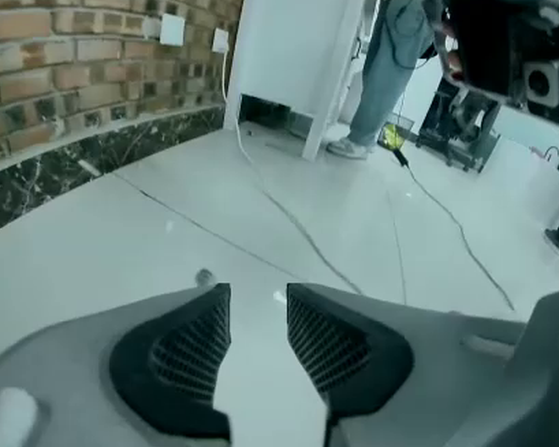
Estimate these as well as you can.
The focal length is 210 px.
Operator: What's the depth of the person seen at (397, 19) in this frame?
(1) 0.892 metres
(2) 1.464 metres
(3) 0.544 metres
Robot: (3)
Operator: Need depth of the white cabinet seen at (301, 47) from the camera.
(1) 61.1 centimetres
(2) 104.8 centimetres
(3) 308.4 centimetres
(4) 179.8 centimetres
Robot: (1)
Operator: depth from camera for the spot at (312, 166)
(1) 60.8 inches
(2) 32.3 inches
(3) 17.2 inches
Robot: (2)
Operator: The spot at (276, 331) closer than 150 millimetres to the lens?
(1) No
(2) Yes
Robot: (1)
